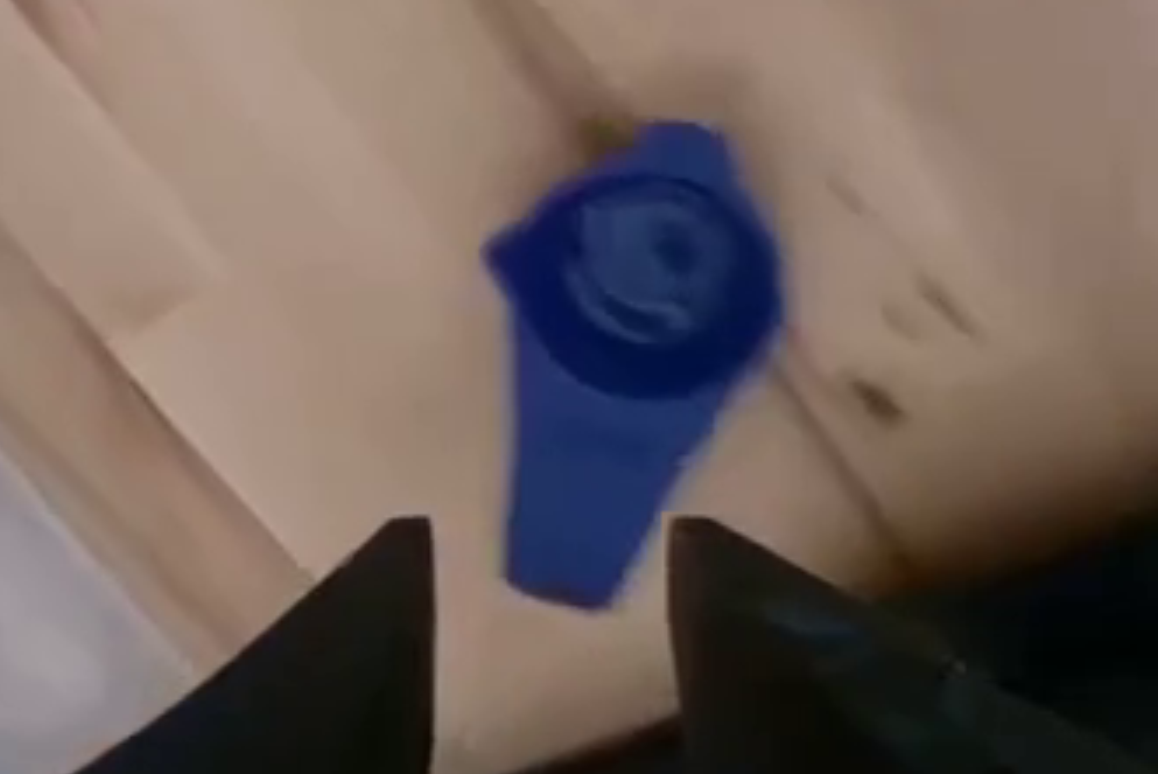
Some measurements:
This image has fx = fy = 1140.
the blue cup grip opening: 50 millimeters
